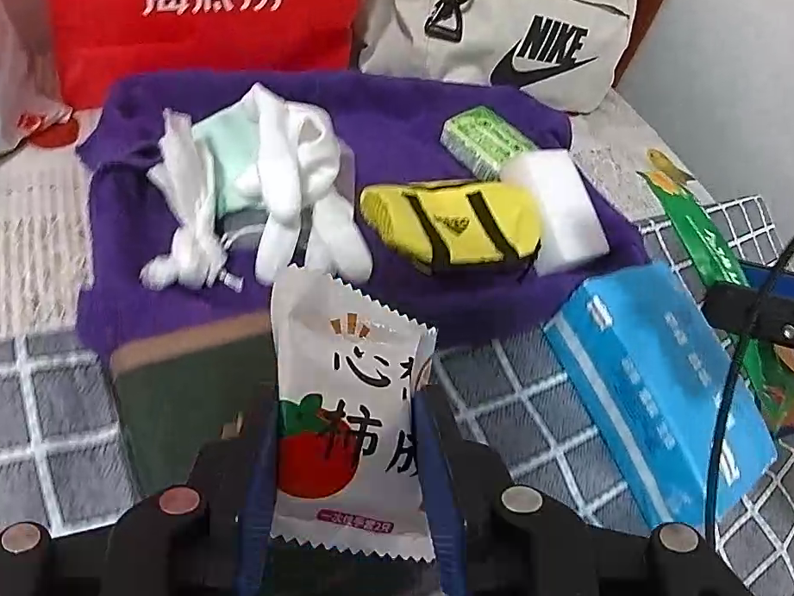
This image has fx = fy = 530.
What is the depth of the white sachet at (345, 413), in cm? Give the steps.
Real span ≈ 3.0 cm
Opposite edges: (278, 413), (411, 413)
Span in the image = 411 - 278 = 133 px
Depth = focal length * real span / span in the image = 530 * 3.0 / 133 = 12.0 cm
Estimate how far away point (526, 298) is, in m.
0.28
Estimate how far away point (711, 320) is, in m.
0.17
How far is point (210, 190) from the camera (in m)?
0.28
